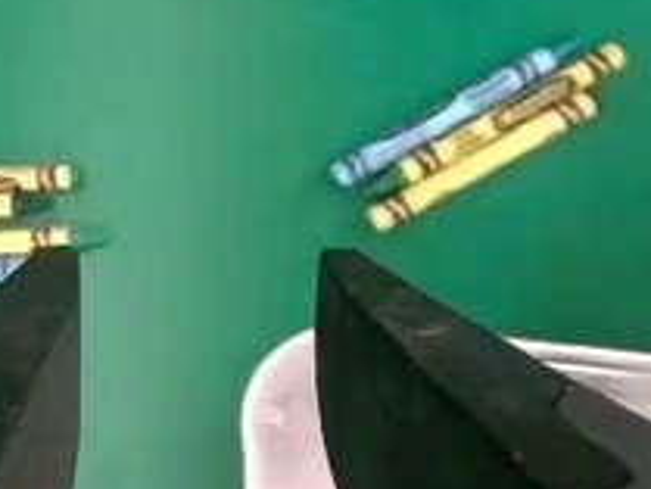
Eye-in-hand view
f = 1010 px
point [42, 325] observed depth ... 83mm
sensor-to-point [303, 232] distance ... 326mm
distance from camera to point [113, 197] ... 324mm
